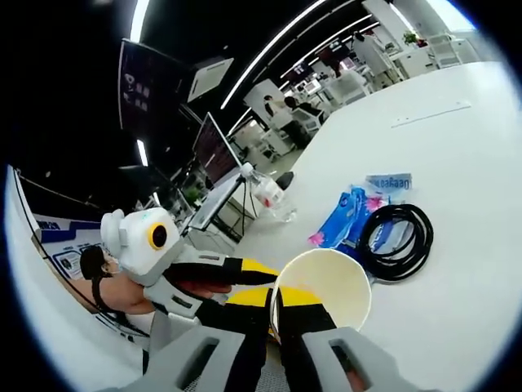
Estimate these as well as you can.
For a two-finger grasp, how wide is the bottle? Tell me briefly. The width of the bottle is 2.3 inches.
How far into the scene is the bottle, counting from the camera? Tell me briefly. Seen from the camera, the bottle lies at a depth of 15.5 inches.
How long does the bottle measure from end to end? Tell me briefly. The longest side of the bottle is approximately 7.0 inches.
